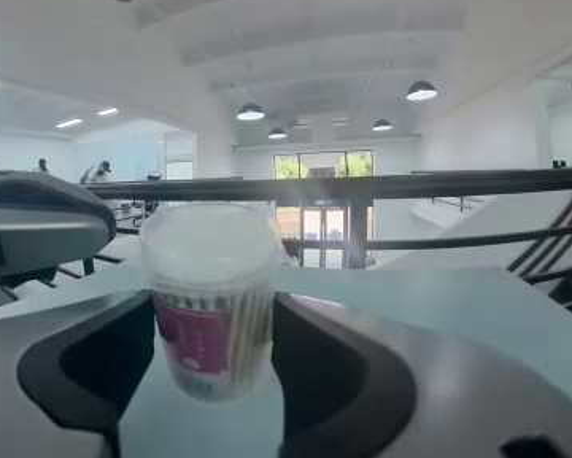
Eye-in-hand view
Estimate depth: the pink label at column 210, row 315. (Unit: cm)
Answer: Approx. 8.1 centimetres
Estimate the distance that separates the spot at column 178, row 37 and the pink label at column 210, row 315. (Unit: cm)
Answer: Approx. 522.5 centimetres
Answer this for the image: the spot at column 178, row 37 closer to the camera than the spot at column 119, row 355? Write 1 for yes and 0 for no.
Answer: 0
Straight-line distance, the spot at column 353, row 62 to the spot at column 185, row 290? (Unit: cm)
Answer: Approx. 587.9 centimetres
Find the real distance, not the image one, between the spot at column 62, row 242 and the spot at column 119, row 355. (Unit: cm)
Answer: Approx. 7.6 centimetres
The spot at column 62, row 242 closer than the spot at column 13, row 72? Write 1 for yes and 0 for no.
Answer: 1
